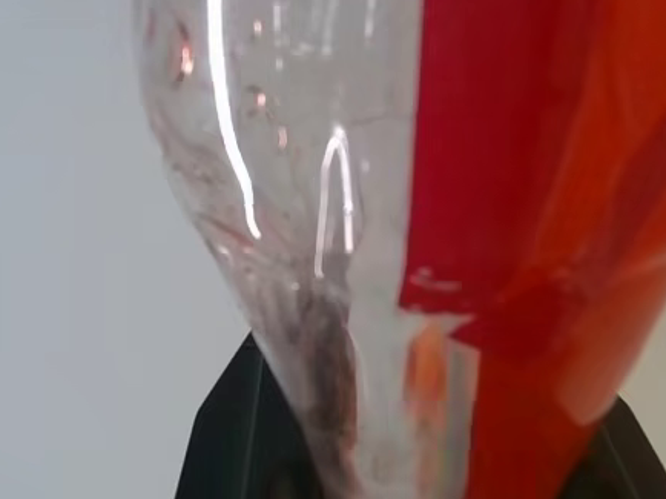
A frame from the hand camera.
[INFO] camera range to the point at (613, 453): 6.6cm
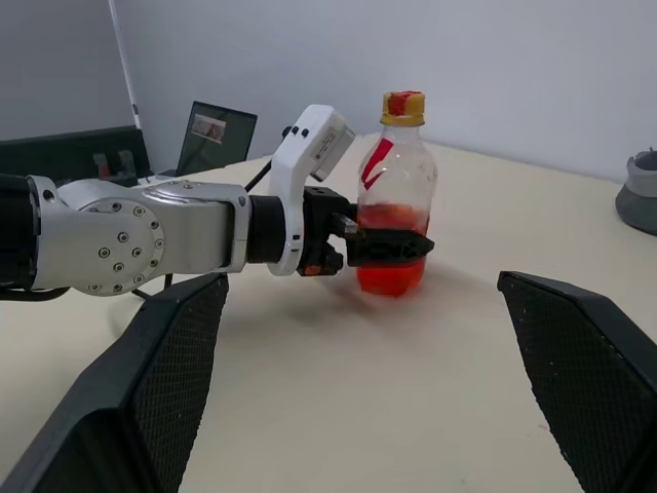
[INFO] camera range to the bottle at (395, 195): 29.6cm
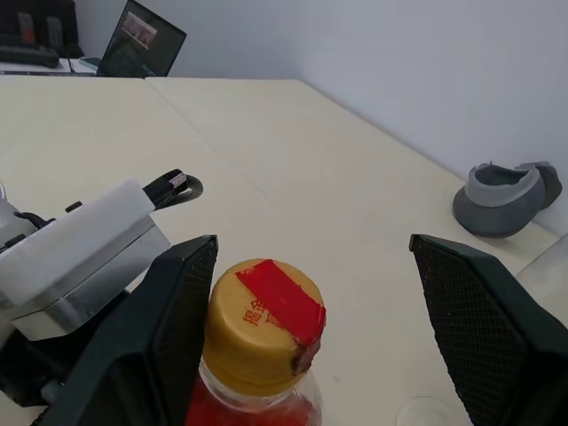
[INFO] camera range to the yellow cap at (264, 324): 8.2cm
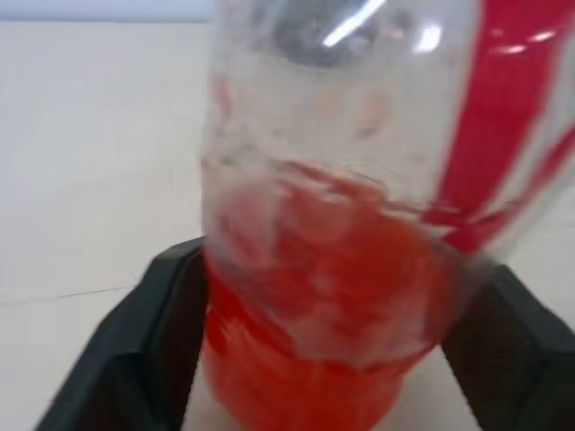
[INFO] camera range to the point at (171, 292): 6.8cm
